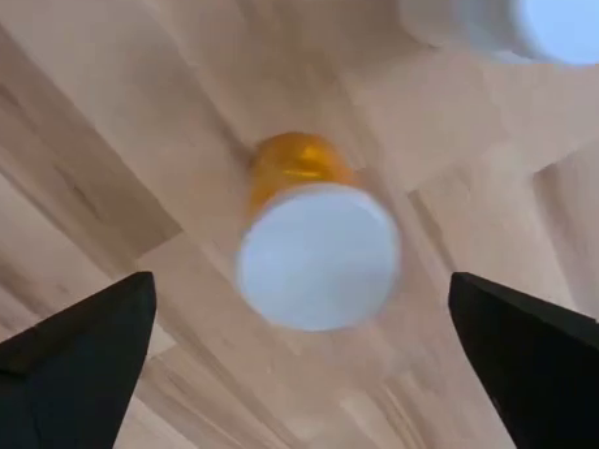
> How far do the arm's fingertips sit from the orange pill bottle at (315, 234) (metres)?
Close to 0.014 m.
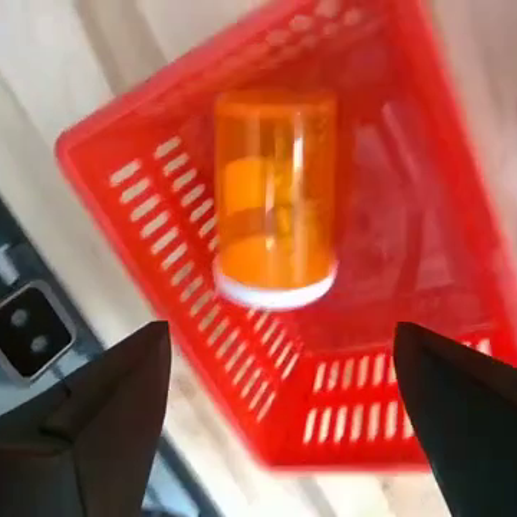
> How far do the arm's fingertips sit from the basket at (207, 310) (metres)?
Close to 0.077 m.
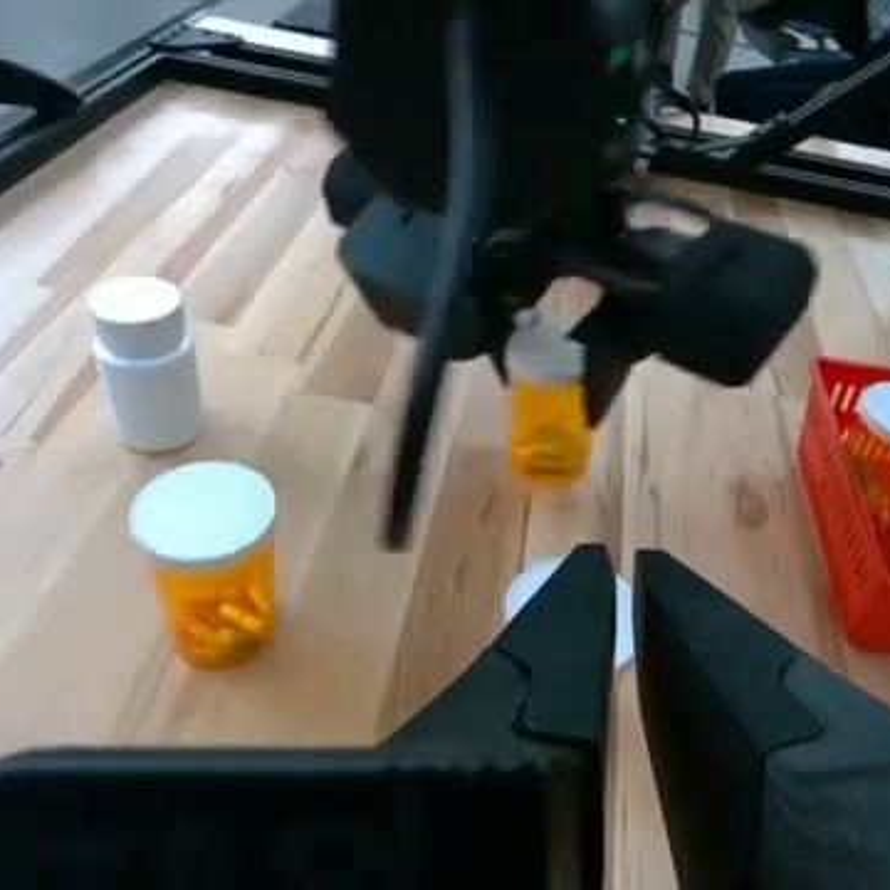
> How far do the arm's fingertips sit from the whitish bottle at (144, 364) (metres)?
Close to 0.296 m.
